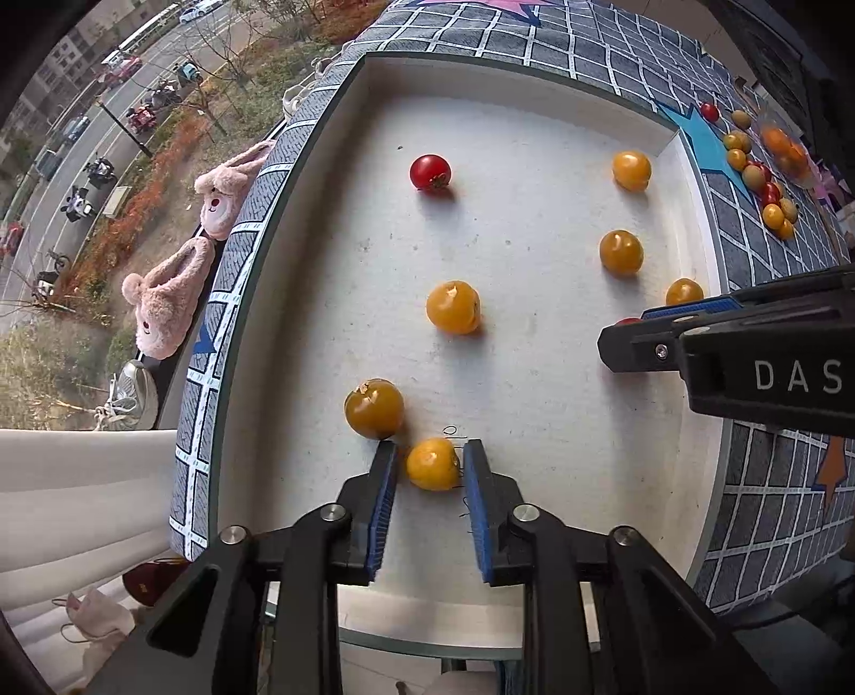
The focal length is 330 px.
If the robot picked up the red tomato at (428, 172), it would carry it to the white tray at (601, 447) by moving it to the right in the frame.
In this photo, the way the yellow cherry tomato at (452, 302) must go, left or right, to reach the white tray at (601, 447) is right.
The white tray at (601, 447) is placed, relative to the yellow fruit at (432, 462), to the right in this shot.
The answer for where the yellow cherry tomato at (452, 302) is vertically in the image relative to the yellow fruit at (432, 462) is up.
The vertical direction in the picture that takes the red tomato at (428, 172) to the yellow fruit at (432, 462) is down.
